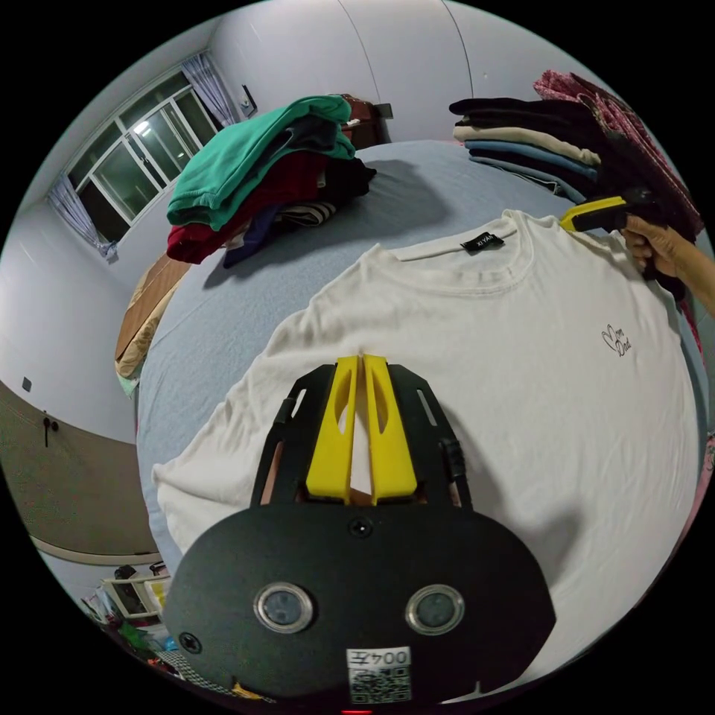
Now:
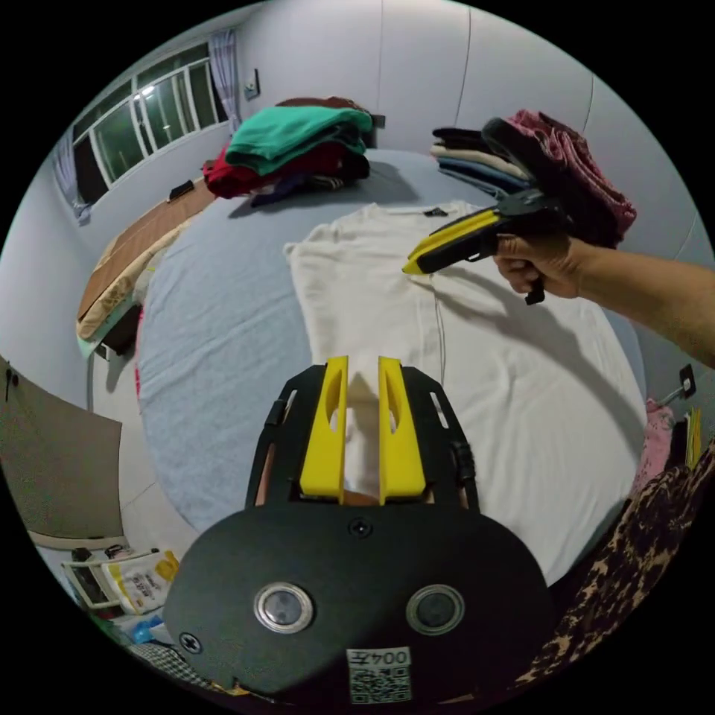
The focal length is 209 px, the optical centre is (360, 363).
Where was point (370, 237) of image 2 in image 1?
[368, 331]
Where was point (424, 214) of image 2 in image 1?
[465, 248]
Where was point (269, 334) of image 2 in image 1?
hidden
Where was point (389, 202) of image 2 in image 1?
[404, 234]
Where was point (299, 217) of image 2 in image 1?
[272, 288]
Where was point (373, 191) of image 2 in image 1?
[382, 214]
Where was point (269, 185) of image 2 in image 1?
[238, 236]
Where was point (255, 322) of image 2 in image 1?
[223, 495]
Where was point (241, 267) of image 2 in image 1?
[205, 392]
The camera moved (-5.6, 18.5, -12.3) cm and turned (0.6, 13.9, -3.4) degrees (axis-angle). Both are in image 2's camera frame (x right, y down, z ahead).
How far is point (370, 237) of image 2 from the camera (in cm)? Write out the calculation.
In image 1: (368, 331)
Lens distortion: too large to triangulate
Depth by eye ≈ 32.0 cm
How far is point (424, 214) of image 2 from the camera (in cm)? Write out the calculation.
In image 1: (465, 248)
Lens distortion: too large to triangulate
Depth by eye ≈ 36.4 cm
